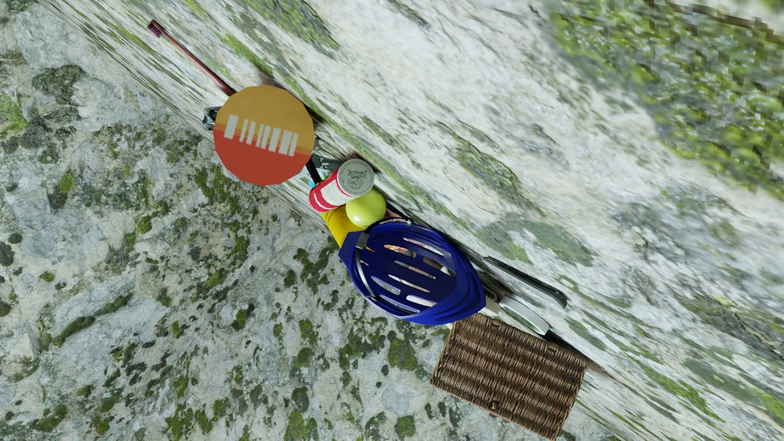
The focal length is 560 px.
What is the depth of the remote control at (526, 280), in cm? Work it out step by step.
Edges: (488, 256), (567, 303)
Physical span parallel to the image plane ~ 12.2 cm
Apparent span = sqrt((567 - 488)**2 + (303 - 256)**2) = 92 px
Depth = focal length * physical span / apparent span = 560 * 12.2 / 92 = 74.3 cm
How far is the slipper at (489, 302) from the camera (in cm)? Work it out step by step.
Edges: (436, 267), (499, 312)
Physical span parallel to the image plane ~ 14.3 cm
Apparent span = sqrt((499 - 436)**2 + (312 - 267)**2) = 77 px
Depth = focal length * physical span / apparent span = 560 * 14.3 / 77 = 104.0 cm
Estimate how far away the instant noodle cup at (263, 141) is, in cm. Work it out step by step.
Edges: (213, 135), (314, 135)
Physical span parallel to the image plane ~ 13.8 cm
Apparent span = 314 - 213 = 101 px
Depth = focal length * physical span / apparent span = 560 * 13.8 / 101 = 76.5 cm
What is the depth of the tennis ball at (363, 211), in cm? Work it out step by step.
Edges: (348, 219), (384, 199)
Physical span parallel to the image plane ~ 6.7 cm
Apparent span = sqrt((384 - 348)**2 + (219 - 199)**2) = 41 px
Depth = focal length * physical span / apparent span = 560 * 6.7 / 41 = 91.5 cm
